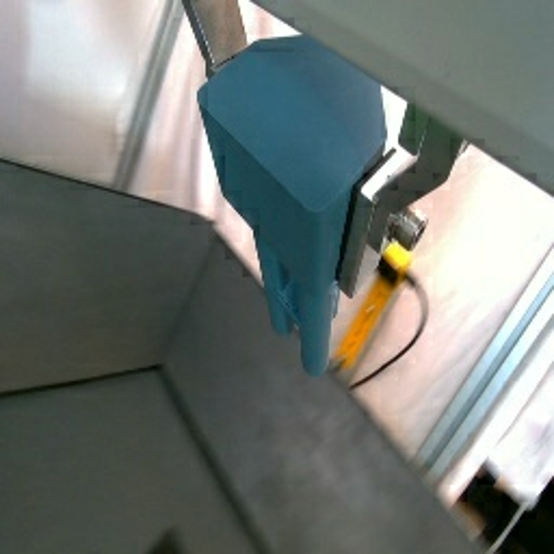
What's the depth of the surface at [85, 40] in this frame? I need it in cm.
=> 84.8 centimeters.
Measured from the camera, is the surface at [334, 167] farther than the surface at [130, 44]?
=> no
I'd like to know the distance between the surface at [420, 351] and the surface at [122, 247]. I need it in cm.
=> Best guess: 49.3 centimeters.
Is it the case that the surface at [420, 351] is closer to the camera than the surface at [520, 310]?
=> no
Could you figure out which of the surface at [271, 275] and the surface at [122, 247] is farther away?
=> The surface at [122, 247].
